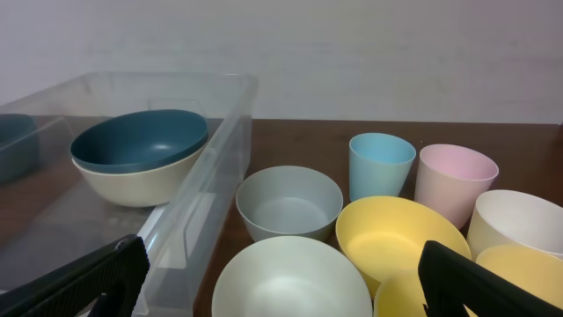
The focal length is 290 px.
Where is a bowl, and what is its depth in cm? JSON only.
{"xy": [290, 277], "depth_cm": 27.0}
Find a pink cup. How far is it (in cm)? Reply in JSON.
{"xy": [441, 175], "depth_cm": 30.0}
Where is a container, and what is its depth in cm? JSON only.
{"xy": [59, 221], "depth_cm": 35.5}
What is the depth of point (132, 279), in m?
0.087
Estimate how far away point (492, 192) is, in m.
0.267
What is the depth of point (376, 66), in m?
0.554
